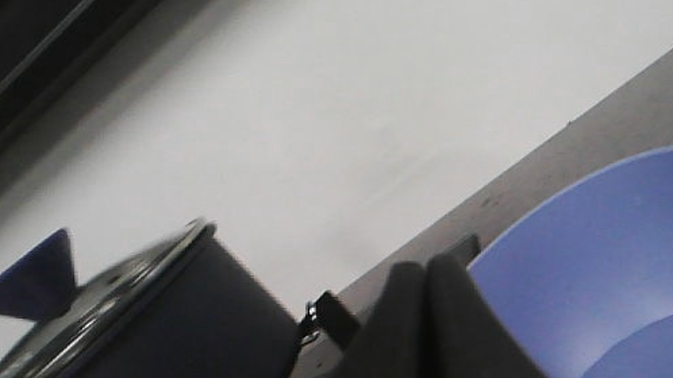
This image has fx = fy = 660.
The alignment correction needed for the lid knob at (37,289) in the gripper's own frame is 21 cm left and 13 cm down.
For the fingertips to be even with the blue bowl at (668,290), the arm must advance 12 cm.
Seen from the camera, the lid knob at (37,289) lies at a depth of 35 cm.
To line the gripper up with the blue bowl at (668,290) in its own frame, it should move 9 cm right and 8 cm down.
